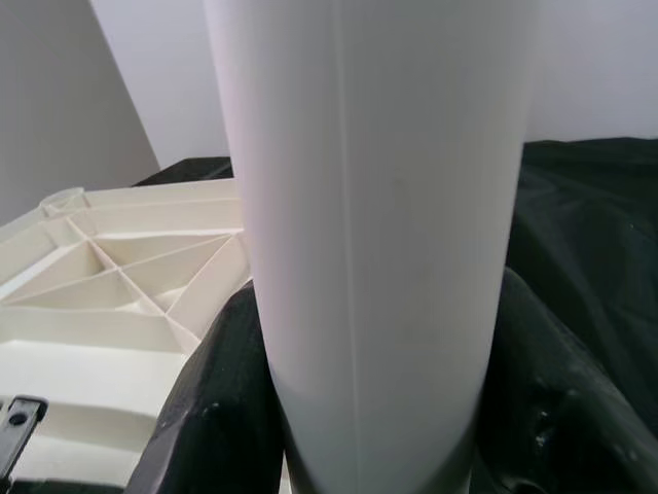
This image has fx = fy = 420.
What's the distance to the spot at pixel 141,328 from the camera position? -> That's 0.262 meters.
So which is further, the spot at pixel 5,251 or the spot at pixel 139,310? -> The spot at pixel 5,251 is more distant.
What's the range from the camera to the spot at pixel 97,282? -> About 0.300 meters from the camera.
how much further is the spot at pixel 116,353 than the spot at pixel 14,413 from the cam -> 0.124 meters.
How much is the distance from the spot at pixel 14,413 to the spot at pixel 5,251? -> I'd say 0.340 meters.
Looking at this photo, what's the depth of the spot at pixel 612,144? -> Approximately 0.378 meters.
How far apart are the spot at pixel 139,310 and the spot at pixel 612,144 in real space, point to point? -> It comes to 0.429 meters.
